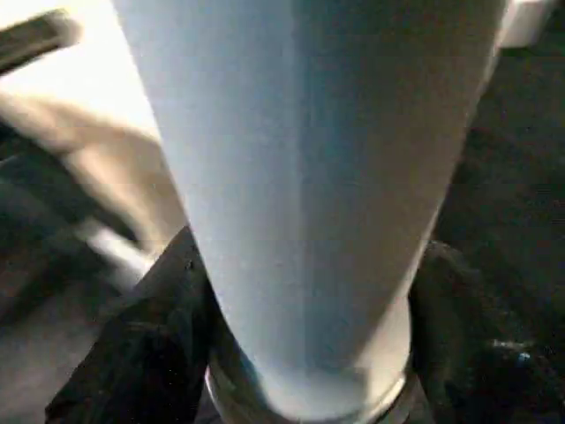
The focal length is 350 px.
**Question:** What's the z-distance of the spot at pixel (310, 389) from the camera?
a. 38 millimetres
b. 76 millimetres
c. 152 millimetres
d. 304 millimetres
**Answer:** b. 76 millimetres

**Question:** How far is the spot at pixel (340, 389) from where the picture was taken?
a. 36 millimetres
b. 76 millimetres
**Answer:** b. 76 millimetres

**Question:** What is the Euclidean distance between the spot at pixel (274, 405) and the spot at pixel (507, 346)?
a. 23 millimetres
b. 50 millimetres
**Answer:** b. 50 millimetres

